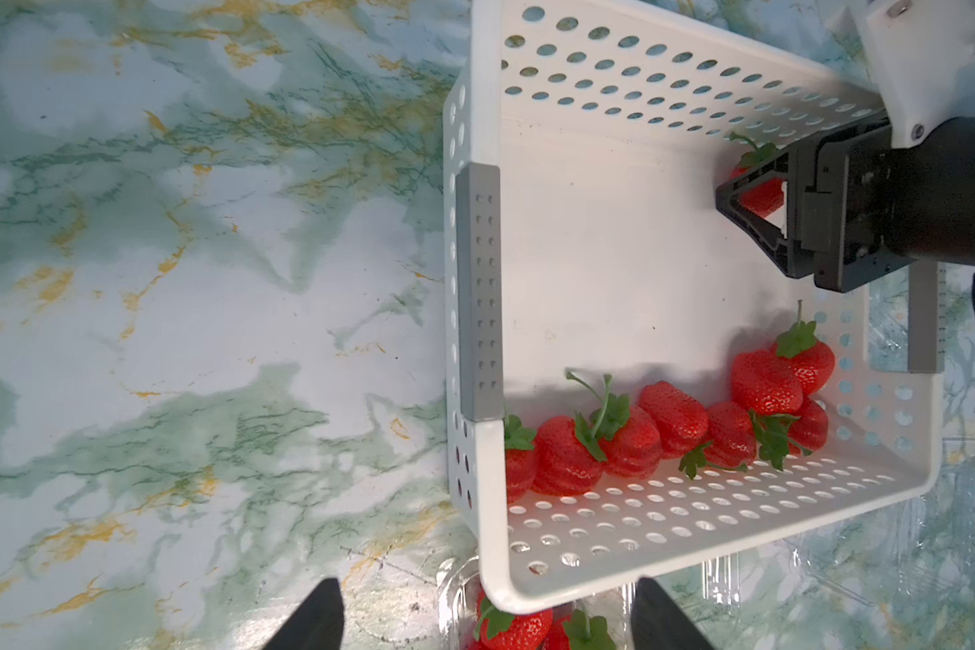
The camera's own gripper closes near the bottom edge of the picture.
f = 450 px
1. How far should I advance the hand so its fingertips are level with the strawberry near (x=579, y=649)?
Close to 0.080 m.
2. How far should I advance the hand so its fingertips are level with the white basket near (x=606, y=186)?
Close to 0.216 m.
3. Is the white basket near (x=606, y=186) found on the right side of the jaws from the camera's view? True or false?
True
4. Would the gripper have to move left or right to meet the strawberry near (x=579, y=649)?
I'd say right.
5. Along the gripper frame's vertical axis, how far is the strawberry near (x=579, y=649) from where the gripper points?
You'd move 0.147 m down.
